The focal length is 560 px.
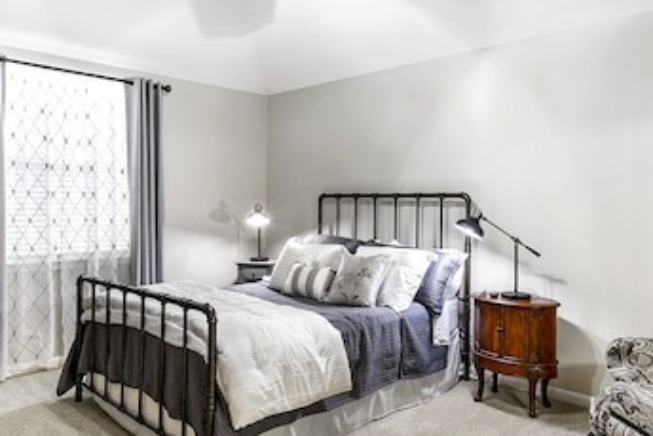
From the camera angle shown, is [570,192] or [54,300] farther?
[54,300]

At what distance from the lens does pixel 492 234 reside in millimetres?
4209

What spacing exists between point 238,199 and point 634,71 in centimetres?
383

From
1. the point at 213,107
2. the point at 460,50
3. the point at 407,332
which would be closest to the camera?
the point at 407,332

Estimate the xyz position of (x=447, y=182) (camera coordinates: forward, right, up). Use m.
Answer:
(4.48, 0.99, 0.29)

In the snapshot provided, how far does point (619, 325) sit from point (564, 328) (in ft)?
1.25

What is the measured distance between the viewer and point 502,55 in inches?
162

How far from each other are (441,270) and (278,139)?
272 centimetres

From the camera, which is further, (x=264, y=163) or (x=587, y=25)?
(x=264, y=163)

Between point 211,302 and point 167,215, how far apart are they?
2.02 m

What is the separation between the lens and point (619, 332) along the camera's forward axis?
11.6 ft

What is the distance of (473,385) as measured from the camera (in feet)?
13.7

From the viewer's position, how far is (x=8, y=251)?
435 centimetres

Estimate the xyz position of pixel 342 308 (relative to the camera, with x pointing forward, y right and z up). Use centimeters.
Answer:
(364, 11, -58)

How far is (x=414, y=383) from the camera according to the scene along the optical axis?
3784 millimetres

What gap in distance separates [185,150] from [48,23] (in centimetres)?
158

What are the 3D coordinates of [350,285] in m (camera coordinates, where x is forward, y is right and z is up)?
(3.76, 0.17, -0.45)

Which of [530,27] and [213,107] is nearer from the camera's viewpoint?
[530,27]

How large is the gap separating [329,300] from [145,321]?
124 cm

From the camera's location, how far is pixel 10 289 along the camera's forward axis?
4374 millimetres

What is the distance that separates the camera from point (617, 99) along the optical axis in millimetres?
3515

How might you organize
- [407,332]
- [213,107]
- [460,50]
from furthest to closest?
[213,107] > [460,50] > [407,332]

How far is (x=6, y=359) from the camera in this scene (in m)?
4.28
